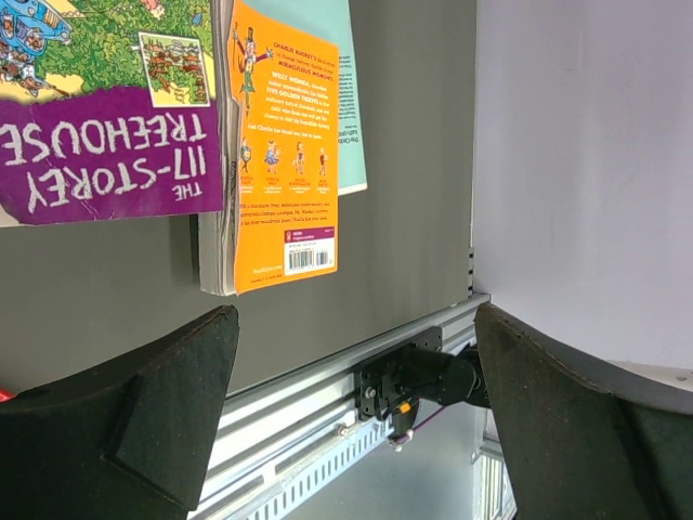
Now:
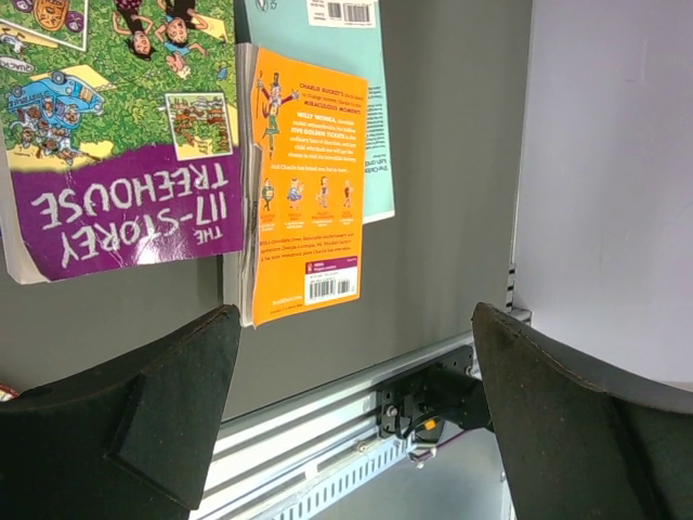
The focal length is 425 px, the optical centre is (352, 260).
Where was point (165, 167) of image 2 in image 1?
[140, 112]
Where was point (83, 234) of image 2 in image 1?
[52, 177]
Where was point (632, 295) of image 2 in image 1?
[583, 270]
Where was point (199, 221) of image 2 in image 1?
[178, 175]
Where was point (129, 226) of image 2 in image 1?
[102, 174]
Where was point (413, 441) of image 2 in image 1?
[390, 424]
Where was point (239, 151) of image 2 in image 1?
[217, 104]
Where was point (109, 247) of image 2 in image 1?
[81, 195]
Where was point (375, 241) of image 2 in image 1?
[349, 213]
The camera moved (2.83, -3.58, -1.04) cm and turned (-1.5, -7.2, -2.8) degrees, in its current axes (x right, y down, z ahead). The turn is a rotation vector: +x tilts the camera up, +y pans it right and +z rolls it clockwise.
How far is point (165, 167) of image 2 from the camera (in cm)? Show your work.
In image 1: (140, 112)
Lens distortion: small
With the camera's turn undone = (140, 112) rotated by (1.5, 7.2, 2.8) degrees = (209, 99)
Disparity in y = 99 - 167 = -68 px
Pixels from centre = 99 - 260 = -161 px
Depth = (focal length · move down - pixels from centre · move ahead) / disparity = (425 · (-3.58) - (-161) · (-1.04)) / (-68) = (-1521.5 - 167.44) / (-68) = -1688.94 / (-68) = 24.8 cm
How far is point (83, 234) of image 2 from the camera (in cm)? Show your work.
In image 1: (52, 177)
Lens distortion: small
With the camera's turn undone = (52, 177) rotated by (1.5, 7.2, 2.8) degrees = (129, 160)
Disparity in y = 160 - 234 = -74 px
Pixels from centre = 160 - 260 = -100 px
Depth = (focal length · move down - pixels from centre · move ahead) / disparity = (425 · (-3.58) - (-100) · (-1.04)) / (-74) = (-1521.5 - 104) / (-74) = -1625.5 / (-74) = 22.0 cm
